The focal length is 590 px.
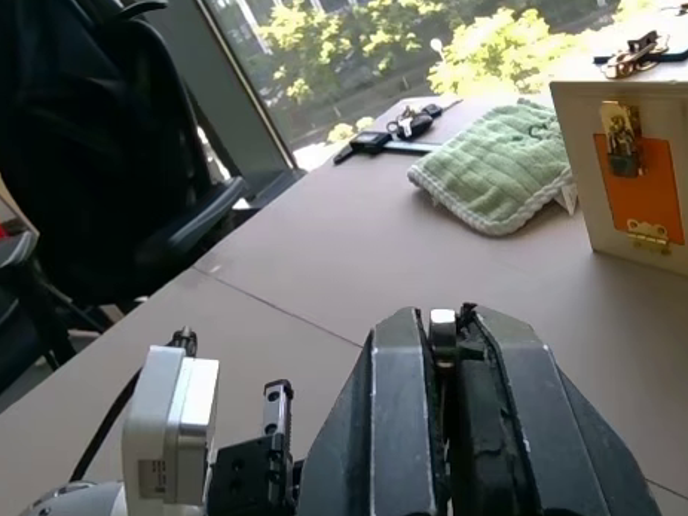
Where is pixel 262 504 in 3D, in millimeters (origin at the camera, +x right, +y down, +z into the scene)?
(-30, 91, 215)

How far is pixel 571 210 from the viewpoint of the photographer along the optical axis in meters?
0.441

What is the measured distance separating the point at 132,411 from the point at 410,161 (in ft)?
1.634

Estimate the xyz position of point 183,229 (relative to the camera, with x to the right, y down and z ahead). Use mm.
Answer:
(-237, -40, 896)

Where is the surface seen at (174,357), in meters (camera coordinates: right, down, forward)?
(-0.063, 0.038, 0.225)

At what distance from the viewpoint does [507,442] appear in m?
0.064

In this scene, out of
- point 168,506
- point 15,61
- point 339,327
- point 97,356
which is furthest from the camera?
point 15,61

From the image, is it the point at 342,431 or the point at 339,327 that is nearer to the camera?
the point at 342,431

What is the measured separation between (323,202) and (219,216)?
310mm

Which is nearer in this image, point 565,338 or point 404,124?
point 565,338

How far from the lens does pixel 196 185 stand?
1075 millimetres

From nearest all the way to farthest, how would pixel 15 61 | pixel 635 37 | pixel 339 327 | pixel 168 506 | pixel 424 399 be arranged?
pixel 424 399 < pixel 168 506 < pixel 635 37 < pixel 339 327 < pixel 15 61

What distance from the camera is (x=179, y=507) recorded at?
21.2 cm

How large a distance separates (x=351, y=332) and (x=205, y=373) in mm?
239

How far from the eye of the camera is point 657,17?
12.69 inches

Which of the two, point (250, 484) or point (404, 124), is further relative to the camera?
point (404, 124)

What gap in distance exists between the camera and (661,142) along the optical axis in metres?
0.297

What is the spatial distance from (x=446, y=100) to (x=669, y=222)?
456 mm

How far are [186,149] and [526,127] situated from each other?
2.309 ft

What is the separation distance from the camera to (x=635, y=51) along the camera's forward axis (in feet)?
0.986

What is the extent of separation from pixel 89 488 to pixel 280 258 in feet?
1.243

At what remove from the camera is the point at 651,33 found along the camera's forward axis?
300 mm

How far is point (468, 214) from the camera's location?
485mm
